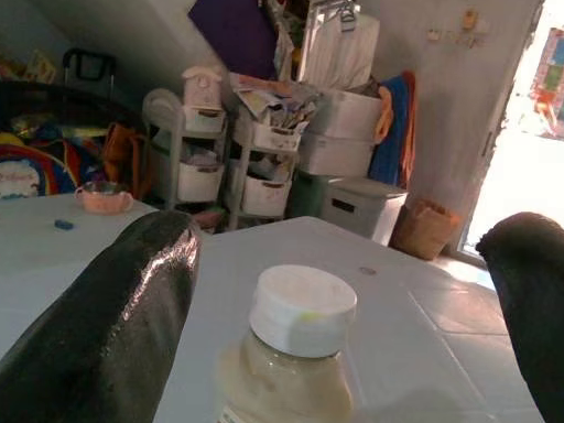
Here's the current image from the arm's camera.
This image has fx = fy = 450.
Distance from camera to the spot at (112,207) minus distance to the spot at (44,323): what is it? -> 44.8 inches
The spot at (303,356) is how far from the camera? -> 6.6 inches
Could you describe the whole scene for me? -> Two dark gripper fingers frame a white-capped bottle of pale contents on a light-coloured surface. Behind it are white storage carts, stacked bins, hanging cloths and a pink bowl-like container. Bright light comes in from an opening on the right.
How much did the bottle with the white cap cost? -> I can't tell its price from the photo.
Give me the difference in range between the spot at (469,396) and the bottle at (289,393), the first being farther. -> 7.7 inches
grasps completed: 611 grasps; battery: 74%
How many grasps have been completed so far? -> 611 grasps have been completed.
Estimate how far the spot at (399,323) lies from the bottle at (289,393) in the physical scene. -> 13.2 inches
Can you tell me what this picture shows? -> A bottle with a white cap stands on a pale surface between two dark gripper fingers, with a cluttered room of storage carts and bins behind it.
